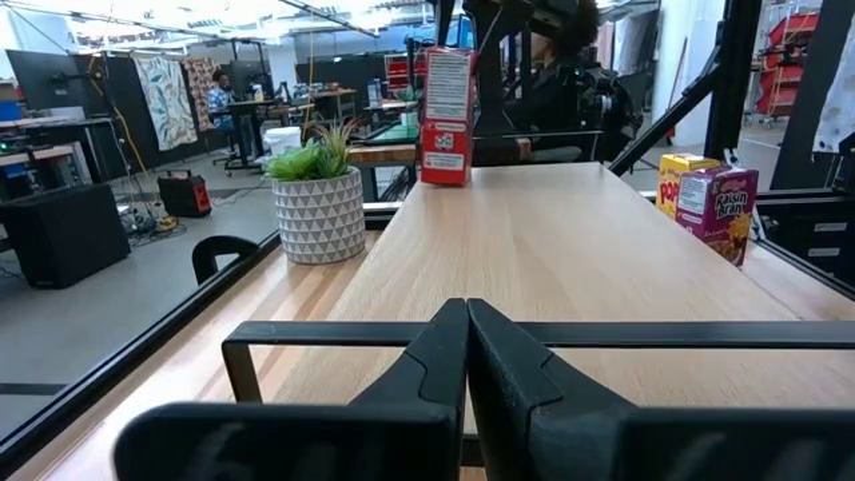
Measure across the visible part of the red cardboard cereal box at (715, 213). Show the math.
Physical size ≈ 8.8 cm
Edges: (677, 208), (752, 218)
Apparent size = √((752 − 677)² + (218 − 208)²) = 76 px
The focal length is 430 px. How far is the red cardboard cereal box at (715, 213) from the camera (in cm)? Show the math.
Depth = focal length × physical size / apparent size = 430 × 8.8 / 76 = 49.8 cm
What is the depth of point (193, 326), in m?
0.501
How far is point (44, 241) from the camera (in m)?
2.871
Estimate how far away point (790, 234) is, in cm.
71.3
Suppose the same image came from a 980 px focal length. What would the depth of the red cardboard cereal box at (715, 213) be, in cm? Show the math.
Depth = focal length × physical size / apparent size = 980 × 8.8 / 76 = 113.5 cm
